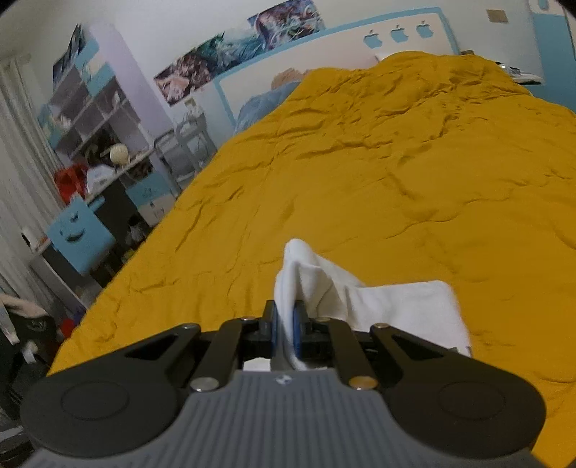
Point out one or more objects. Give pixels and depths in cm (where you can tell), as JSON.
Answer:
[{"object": "blue chair", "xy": [79, 234], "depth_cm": 145.7}, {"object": "yellow bedspread", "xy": [413, 162], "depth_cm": 56.0}, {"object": "white T-shirt", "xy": [396, 302]}]

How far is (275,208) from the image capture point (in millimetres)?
673

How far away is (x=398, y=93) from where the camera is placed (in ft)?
2.997

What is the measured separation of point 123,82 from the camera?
1463mm

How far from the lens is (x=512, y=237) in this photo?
29.0 cm

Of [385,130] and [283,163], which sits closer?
[385,130]

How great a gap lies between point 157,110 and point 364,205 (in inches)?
78.46

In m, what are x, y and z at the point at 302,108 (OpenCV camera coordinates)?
(0.085, -0.619, 1.111)

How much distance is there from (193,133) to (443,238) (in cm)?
170.3

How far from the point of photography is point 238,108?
168.9 cm

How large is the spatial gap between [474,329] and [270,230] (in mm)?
453

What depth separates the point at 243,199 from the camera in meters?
0.811

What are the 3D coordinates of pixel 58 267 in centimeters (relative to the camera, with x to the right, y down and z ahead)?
(-177.0, 18.0, 155.1)

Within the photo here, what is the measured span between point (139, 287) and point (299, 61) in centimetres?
156.2

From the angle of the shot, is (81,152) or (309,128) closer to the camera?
(309,128)

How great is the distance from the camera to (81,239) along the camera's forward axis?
1.471 m

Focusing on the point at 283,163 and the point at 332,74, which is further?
the point at 332,74

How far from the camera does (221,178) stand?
93.5cm
